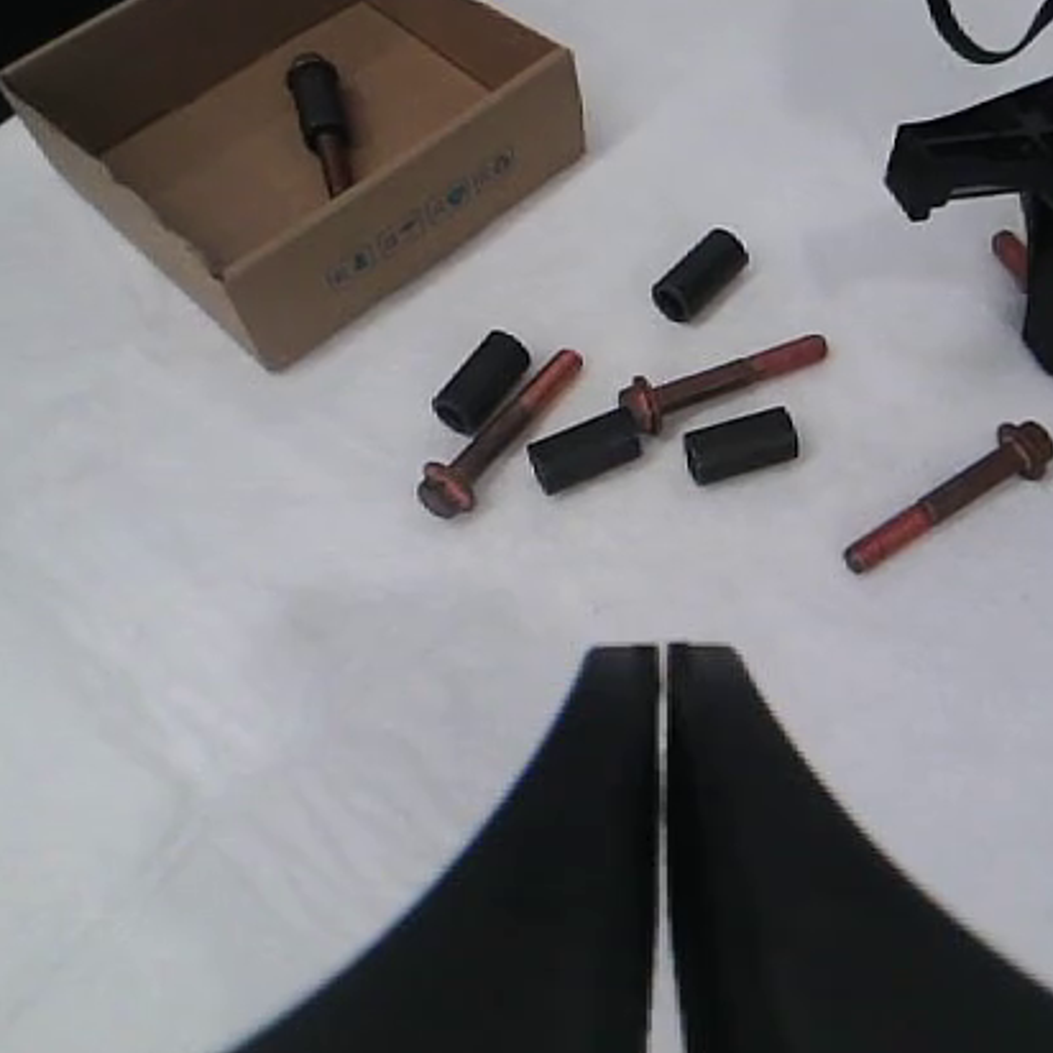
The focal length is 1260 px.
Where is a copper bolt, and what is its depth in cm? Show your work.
Pixel: (650, 405)
Edge pixels: (629, 412), (807, 335)
Apparent size = sqrt((807 - 629)^2 + (412 - 335)^2) = 194 px
True size: about 6.7 cm
Depth = focal length * true size / apparent size = 1260 * 6.7 / 194 = 43.5 cm
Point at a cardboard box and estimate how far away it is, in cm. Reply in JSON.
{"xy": [154, 106], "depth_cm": 51.2}
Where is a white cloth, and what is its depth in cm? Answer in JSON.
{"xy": [182, 699], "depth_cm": 37.3}
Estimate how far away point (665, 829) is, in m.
0.108
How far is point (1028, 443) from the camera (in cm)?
38.4
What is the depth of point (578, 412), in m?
0.422
